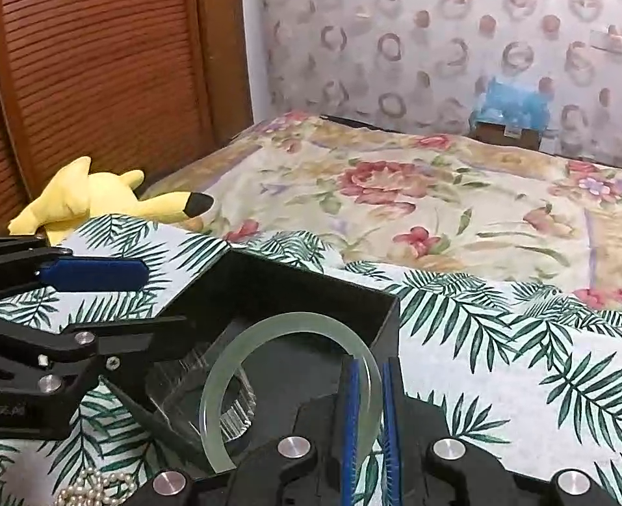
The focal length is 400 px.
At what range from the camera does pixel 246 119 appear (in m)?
2.39

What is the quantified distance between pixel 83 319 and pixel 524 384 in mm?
363

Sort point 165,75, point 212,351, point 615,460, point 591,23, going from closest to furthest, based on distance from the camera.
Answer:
point 615,460, point 212,351, point 165,75, point 591,23

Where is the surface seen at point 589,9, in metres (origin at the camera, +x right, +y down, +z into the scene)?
(1.192, -1.140, 1.230)

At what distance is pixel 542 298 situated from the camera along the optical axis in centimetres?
57.8

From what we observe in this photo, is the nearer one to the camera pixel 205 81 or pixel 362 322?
pixel 362 322

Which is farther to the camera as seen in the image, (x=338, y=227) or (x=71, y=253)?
(x=338, y=227)

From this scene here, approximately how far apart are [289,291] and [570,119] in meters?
1.91

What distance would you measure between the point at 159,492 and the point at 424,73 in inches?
82.31

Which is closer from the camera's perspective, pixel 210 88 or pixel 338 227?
pixel 338 227

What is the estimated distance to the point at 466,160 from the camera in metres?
1.15

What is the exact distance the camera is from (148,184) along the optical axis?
1175mm

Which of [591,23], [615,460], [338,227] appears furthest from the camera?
[591,23]

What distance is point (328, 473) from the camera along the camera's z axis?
0.07 metres

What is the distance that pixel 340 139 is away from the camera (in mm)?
1366

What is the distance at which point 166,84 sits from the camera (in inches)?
46.12

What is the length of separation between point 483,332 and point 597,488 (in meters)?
0.22

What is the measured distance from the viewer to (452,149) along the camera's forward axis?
1220 millimetres

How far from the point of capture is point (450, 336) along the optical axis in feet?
0.86

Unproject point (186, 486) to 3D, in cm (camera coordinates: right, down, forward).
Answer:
(-2.6, 4.5, 6.6)

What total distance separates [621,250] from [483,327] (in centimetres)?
77.7

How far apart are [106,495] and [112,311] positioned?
0.570ft

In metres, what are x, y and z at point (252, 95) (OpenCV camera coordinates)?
(-0.391, -0.987, 2.385)
